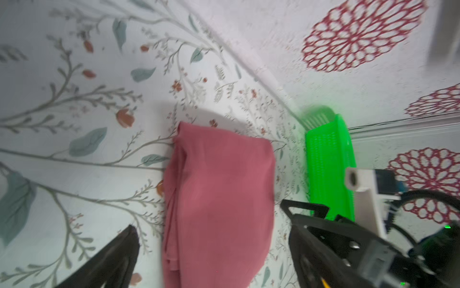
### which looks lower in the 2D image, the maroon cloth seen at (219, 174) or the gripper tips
the gripper tips

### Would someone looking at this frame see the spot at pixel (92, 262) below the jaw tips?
yes

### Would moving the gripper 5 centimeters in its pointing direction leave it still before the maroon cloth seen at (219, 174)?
yes

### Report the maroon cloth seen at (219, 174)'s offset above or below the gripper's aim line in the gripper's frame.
down 2.3 centimeters

